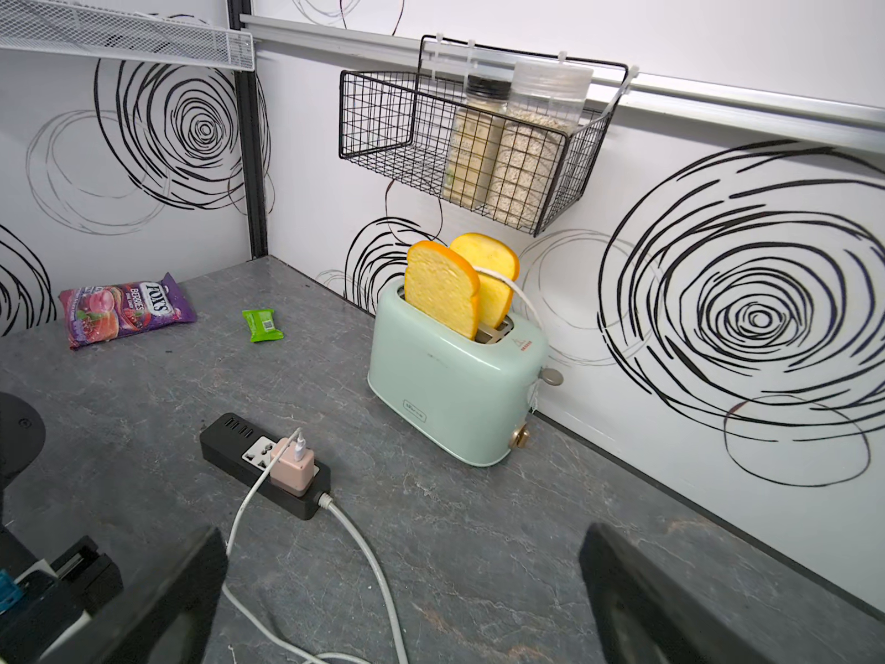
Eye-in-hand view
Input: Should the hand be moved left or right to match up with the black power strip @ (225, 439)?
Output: The answer is left.
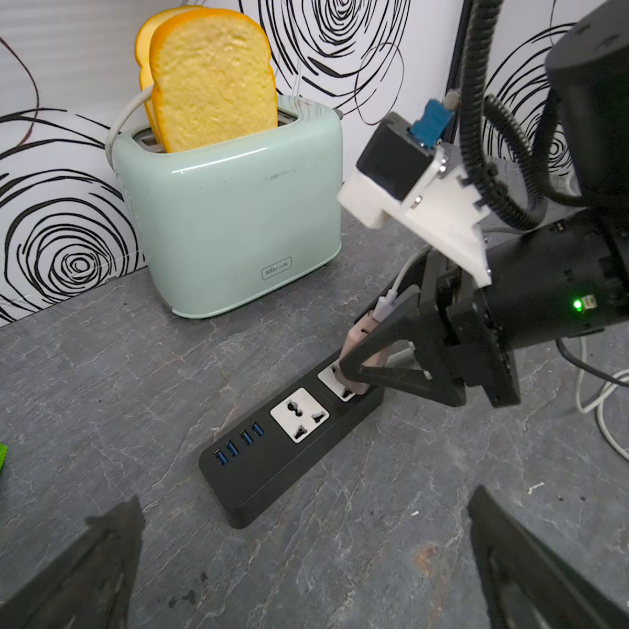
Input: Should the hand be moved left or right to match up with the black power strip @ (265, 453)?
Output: The answer is left.
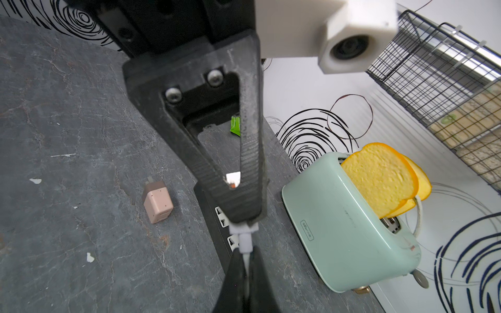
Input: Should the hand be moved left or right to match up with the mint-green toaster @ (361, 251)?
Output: The answer is right.
